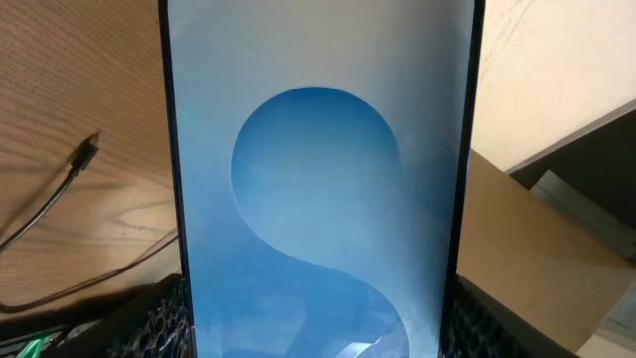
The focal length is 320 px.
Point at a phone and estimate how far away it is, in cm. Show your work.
Position in the image: (321, 88)
Endpoints: (174, 179), (465, 179)
Span in pixels = 465 - 174 = 291 px
True span ≈ 7.7 cm
Distance = focal length × true span / span in pixels = 320 × 7.7 / 291 = 8.5 cm
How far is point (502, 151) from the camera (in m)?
0.86
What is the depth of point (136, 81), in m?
0.26
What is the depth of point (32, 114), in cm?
22.2
